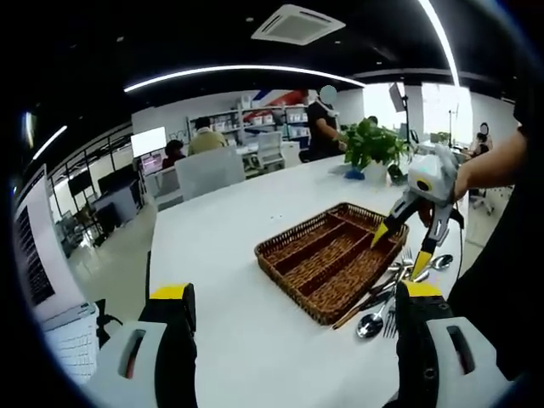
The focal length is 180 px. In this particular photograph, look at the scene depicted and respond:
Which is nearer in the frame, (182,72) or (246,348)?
(246,348)

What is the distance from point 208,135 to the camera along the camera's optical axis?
212.9cm

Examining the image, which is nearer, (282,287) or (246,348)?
(246,348)

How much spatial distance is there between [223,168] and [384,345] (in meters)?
1.226

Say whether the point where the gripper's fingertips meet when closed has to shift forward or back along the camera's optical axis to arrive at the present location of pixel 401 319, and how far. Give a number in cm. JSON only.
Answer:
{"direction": "back", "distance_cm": 5.4}

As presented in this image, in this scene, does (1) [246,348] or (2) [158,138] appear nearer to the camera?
(1) [246,348]

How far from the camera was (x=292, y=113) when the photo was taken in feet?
18.232

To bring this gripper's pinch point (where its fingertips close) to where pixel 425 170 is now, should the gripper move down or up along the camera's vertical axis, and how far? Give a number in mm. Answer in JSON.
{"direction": "up", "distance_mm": 105}

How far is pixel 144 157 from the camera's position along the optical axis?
2.399m

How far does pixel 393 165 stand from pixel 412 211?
744 mm

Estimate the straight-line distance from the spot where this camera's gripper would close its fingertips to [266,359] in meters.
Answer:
0.216

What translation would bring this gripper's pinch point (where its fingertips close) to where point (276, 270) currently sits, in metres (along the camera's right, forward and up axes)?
(-0.020, 0.225, -0.073)

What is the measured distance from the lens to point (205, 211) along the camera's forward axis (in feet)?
2.608

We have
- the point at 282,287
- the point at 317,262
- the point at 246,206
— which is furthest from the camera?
the point at 246,206

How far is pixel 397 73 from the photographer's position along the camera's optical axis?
3581 mm

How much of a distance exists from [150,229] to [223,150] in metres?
2.685

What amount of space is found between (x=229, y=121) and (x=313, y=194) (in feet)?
18.695

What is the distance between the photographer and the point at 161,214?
83.6 centimetres

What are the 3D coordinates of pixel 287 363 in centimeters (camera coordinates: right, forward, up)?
(0.0, 20.7, -24.4)

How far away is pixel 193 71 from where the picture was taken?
9.568 ft

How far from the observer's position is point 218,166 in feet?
3.699

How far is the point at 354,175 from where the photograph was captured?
966 mm

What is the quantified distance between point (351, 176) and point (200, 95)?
19.555 ft

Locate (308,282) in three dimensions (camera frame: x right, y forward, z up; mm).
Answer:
(40, 329, -143)

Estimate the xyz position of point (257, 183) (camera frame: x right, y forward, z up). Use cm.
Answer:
(-19.0, 109.7, 16.3)

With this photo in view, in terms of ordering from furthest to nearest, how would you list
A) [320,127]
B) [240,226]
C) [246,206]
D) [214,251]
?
1. [320,127]
2. [246,206]
3. [240,226]
4. [214,251]

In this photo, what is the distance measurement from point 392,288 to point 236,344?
326 millimetres
